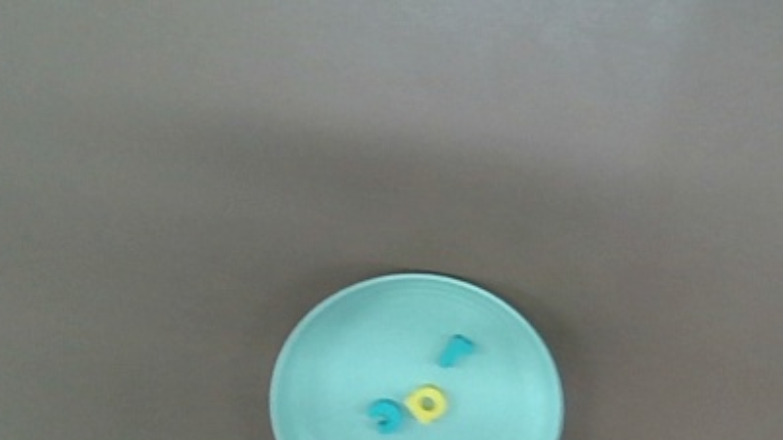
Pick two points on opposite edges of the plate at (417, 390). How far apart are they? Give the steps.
Physical size ~ 19.9 cm
Opposite edges: (271, 404), (562, 404)
Size in the image = 562 - 271 = 291 px
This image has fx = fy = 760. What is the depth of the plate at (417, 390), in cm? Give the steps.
Depth = focal length * physical size / size in the image = 760 * 19.9 / 291 = 52.0 cm
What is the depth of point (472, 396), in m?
0.54
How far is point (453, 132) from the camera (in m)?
0.49
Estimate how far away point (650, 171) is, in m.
0.50
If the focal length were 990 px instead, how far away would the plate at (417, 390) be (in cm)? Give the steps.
Depth = focal length * physical size / size in the image = 990 * 19.9 / 291 = 67.7 cm
